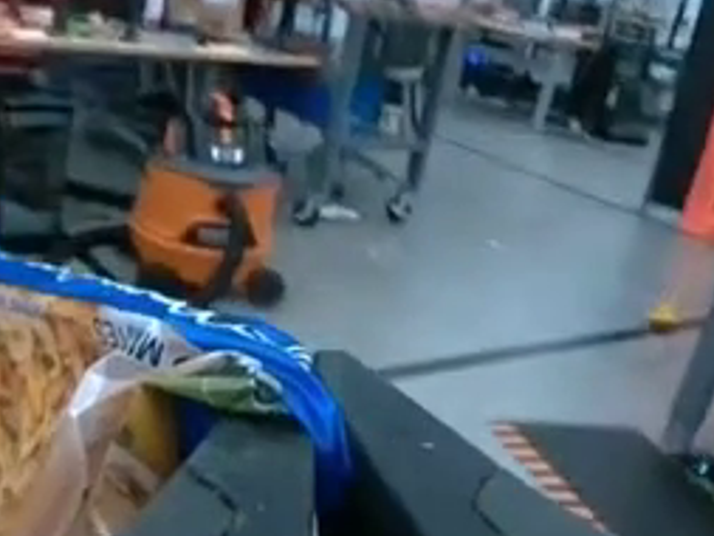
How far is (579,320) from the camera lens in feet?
11.099

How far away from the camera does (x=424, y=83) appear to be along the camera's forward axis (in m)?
3.927

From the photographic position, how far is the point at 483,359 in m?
2.886

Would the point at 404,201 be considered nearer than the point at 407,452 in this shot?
No

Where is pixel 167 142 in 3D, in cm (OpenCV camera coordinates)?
(-61.4, -40.6, 287.0)

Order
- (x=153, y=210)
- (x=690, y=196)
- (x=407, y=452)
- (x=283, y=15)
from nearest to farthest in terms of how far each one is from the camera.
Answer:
1. (x=407, y=452)
2. (x=153, y=210)
3. (x=283, y=15)
4. (x=690, y=196)

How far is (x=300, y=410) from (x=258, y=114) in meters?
3.567

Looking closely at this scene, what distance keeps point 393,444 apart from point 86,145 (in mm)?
4036

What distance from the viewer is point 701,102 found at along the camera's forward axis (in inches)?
176.07

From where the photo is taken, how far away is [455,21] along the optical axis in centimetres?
366.4

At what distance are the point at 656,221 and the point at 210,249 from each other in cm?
302.3

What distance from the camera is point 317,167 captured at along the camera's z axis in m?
3.750

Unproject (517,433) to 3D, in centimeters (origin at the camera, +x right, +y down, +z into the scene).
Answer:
(40.9, 43.2, 251.1)

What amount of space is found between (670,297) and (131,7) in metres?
2.423

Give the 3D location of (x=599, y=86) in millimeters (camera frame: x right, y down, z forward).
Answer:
(1386, -1071, 5558)

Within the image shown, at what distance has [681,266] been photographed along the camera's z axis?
4341 millimetres

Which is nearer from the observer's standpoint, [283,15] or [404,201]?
[283,15]

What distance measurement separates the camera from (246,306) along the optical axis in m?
2.824

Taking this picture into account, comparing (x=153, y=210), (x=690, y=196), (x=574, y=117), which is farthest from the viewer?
(x=574, y=117)

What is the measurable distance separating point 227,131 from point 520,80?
3.367m

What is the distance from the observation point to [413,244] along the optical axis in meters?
3.790

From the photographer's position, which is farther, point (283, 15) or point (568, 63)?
point (568, 63)

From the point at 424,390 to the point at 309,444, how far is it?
2.544 metres
